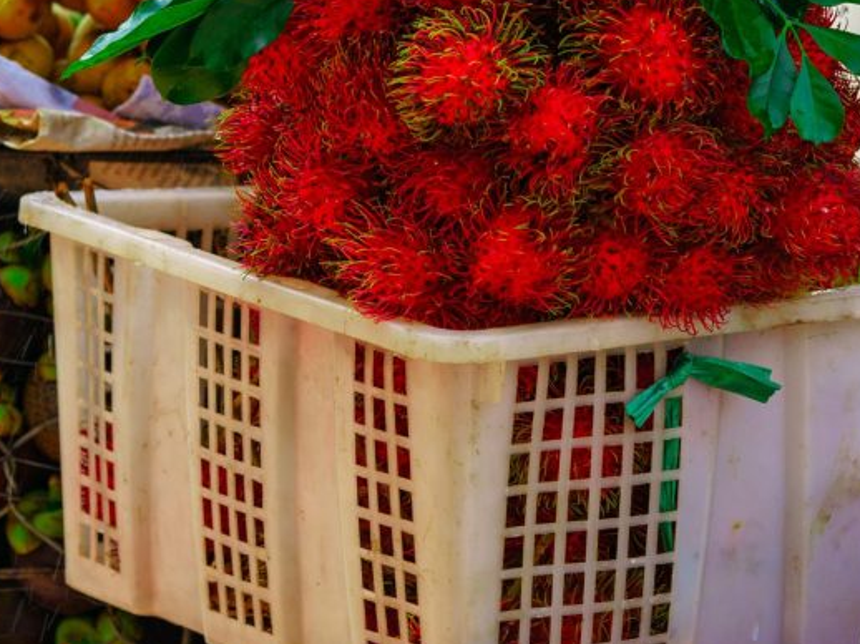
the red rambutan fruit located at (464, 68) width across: 0.05 m
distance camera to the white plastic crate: 1.29 m
